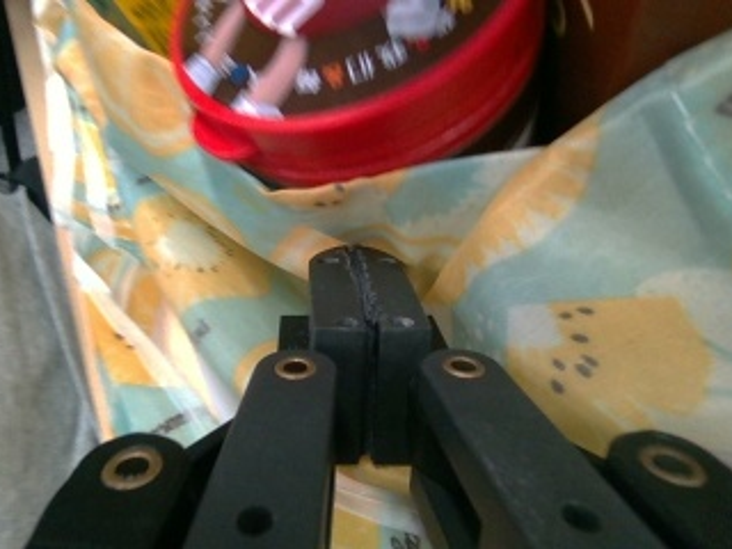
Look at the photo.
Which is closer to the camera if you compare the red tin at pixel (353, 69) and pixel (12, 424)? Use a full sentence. Of the red tin at pixel (353, 69) and pixel (12, 424), the camera is closer to the red tin at pixel (353, 69).
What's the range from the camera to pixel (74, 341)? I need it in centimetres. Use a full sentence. Pixel (74, 341) is at a depth of 19 cm.
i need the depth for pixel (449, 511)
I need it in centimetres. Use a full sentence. Pixel (449, 511) sits 7 cm from the camera.
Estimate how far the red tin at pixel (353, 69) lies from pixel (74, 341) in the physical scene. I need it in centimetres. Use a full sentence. Pixel (74, 341) and the red tin at pixel (353, 69) sit about 18 cm from each other.
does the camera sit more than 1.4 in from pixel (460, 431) yes
